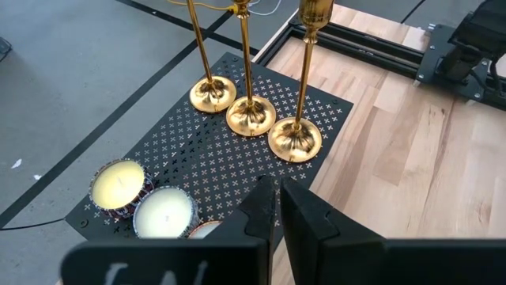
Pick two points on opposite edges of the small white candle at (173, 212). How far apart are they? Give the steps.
True size ≈ 6.2 cm
Edges: (135, 212), (196, 212)
Size in pixels = 196 - 135 = 61 px
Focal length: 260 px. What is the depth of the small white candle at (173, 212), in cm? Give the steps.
Depth = focal length · true size / size in pixels = 260 · 6.2 / 61 = 26.4 cm
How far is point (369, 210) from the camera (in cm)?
41.7
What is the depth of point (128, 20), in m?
2.09
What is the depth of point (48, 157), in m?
1.44
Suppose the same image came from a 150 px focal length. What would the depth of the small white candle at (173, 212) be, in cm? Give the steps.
Depth = focal length · true size / size in pixels = 150 · 6.2 / 61 = 15.2 cm
